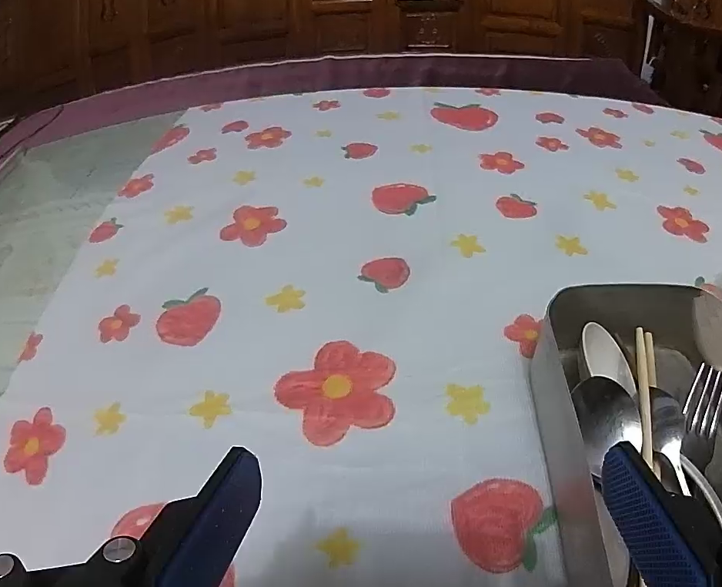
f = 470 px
measured depth of the surface at column 262, row 398 - 265 mm
measured depth of the surface at column 563, row 296 - 232 mm
measured depth of the surface at column 246, row 568 - 195 mm
measured depth of the surface at column 599, row 333 - 236 mm
measured depth of the surface at column 484, row 69 - 974 mm
measured depth of the surface at column 663, row 215 - 367 mm
the surface at column 383, row 84 observed depth - 919 mm
range the surface at column 563, row 296 to the surface at column 599, row 333 - 33 mm
